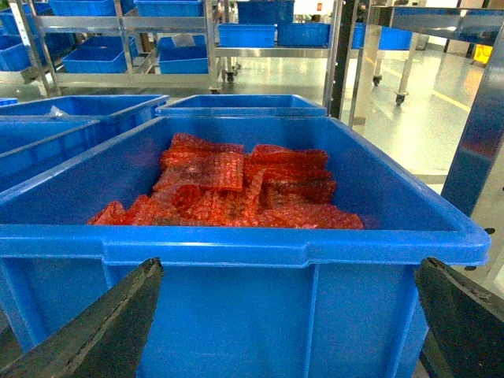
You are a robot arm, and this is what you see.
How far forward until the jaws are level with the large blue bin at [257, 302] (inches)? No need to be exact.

Roughly 3 in.

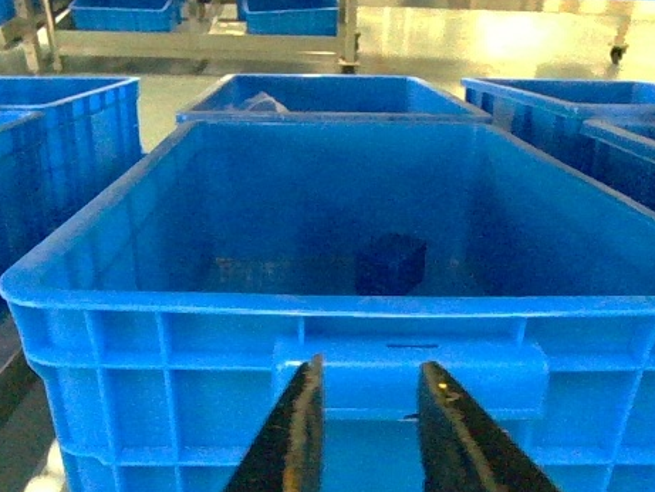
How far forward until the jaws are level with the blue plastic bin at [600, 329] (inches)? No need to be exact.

Roughly 4 in.

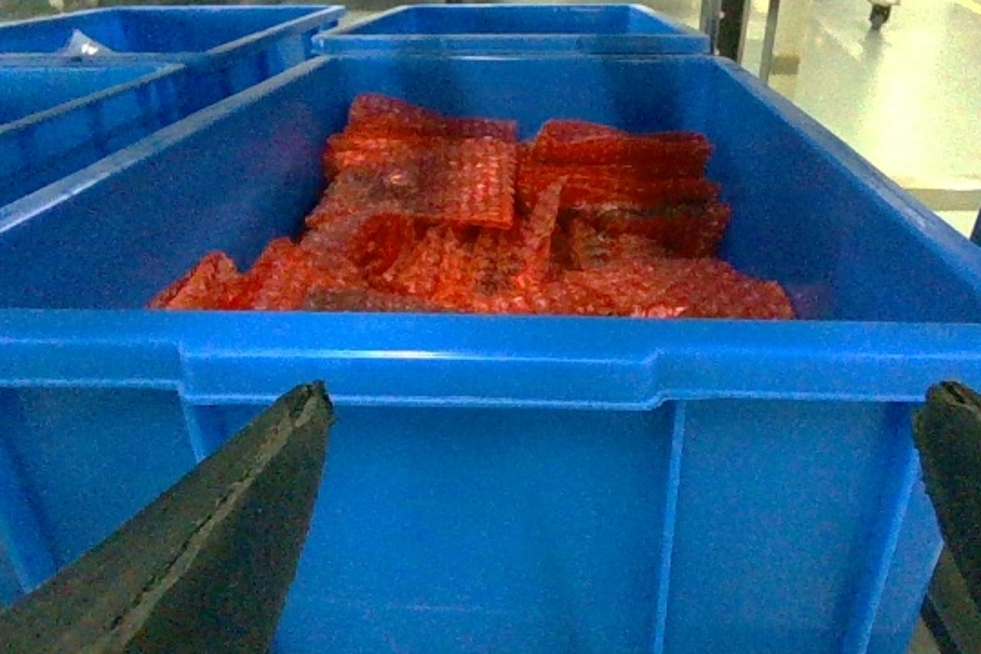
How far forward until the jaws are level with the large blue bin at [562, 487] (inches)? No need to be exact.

Roughly 3 in.

